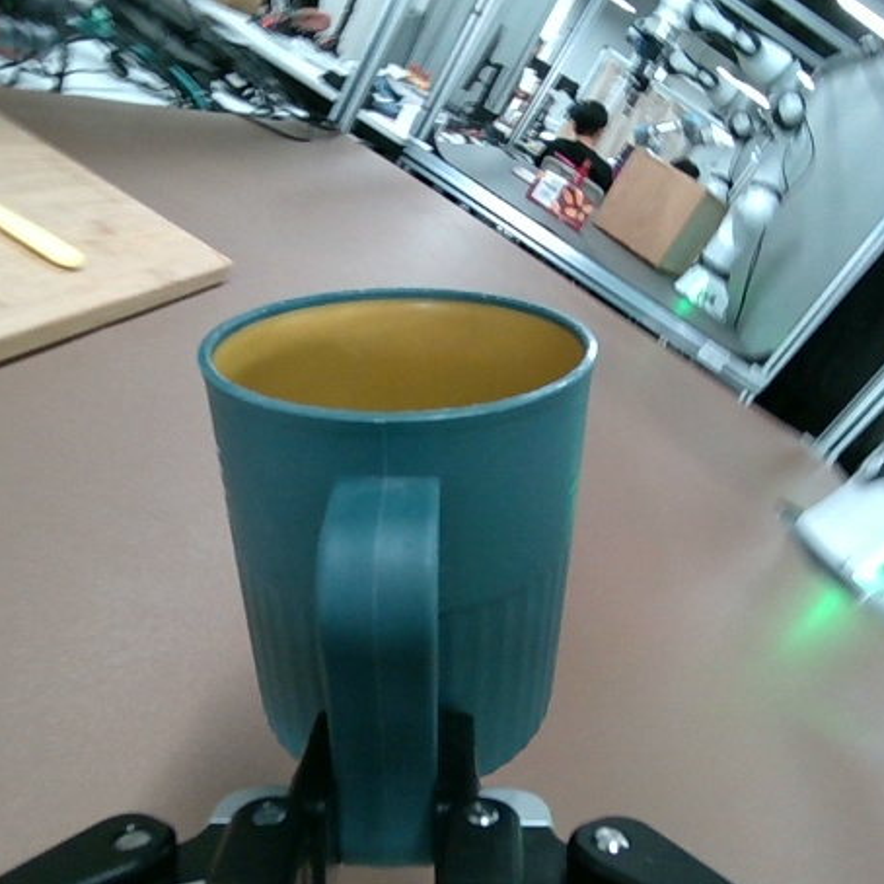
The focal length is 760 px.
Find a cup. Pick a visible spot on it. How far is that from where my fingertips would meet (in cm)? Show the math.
Where the fingertips would meet: pixel (392, 757), depth ≈ 16.4 cm
Cup: pixel (398, 429), depth ≈ 11.6 cm
Forward = object depth - fingertip depth = 11.6 - 16.4 = -4.8 cm
Right of the fingertips ≈ 0.4 cm
Down from the fingertips ≈ -6.9 cm
Straight-line distance = sqrt(forward^2 + right^2 + down^2) = sqrt((-4.8)^2 + 0.4^2 + (-6.9)^2) = 8.4 cm
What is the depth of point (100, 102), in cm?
78.5
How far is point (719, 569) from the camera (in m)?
0.660
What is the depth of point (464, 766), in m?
0.136
